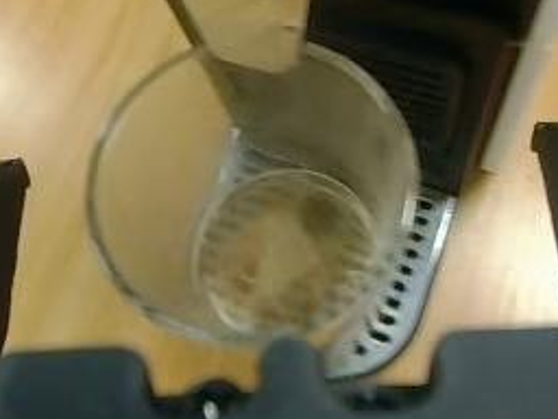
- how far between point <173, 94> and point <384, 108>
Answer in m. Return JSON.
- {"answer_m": 0.051}
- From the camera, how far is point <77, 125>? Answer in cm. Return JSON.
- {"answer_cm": 27.8}
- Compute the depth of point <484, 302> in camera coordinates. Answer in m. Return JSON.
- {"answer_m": 0.230}
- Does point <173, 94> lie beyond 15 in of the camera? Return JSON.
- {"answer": false}
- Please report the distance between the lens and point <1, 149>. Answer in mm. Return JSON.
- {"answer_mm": 279}
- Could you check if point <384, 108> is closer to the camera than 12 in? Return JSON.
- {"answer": true}
